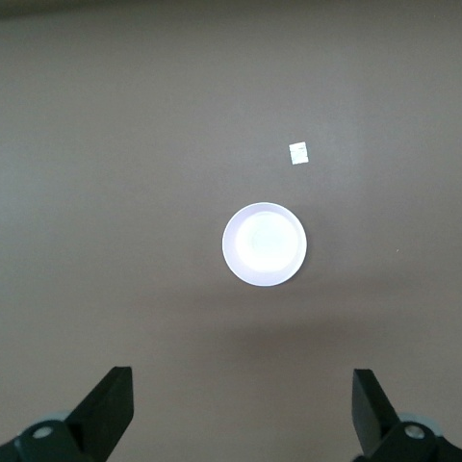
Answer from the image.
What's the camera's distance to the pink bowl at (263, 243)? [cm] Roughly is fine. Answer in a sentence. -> The pink bowl at (263, 243) is at a depth of 57 centimeters.
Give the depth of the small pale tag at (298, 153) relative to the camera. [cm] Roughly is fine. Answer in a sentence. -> From where the picture was taken, the small pale tag at (298, 153) is about 56 centimeters away.
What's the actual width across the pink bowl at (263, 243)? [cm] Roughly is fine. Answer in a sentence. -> The pink bowl at (263, 243) has a width of 12 centimeters.
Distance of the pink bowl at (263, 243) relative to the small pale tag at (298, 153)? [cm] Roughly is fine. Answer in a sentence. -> The 3D distance between the small pale tag at (298, 153) and the pink bowl at (263, 243) comes to 15 centimeters.
